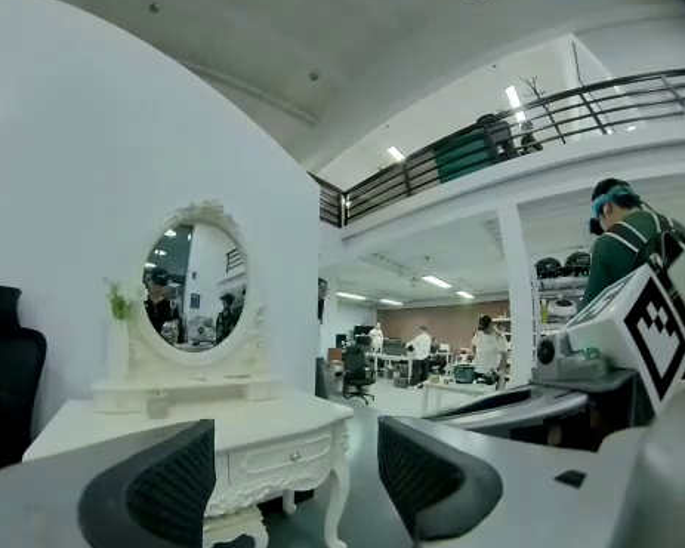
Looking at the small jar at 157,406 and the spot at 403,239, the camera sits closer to the small jar at 157,406.
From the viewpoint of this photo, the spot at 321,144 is 4797 mm away.
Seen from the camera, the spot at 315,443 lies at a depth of 593 mm.
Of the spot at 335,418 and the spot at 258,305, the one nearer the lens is the spot at 335,418.
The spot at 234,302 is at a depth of 934 mm.
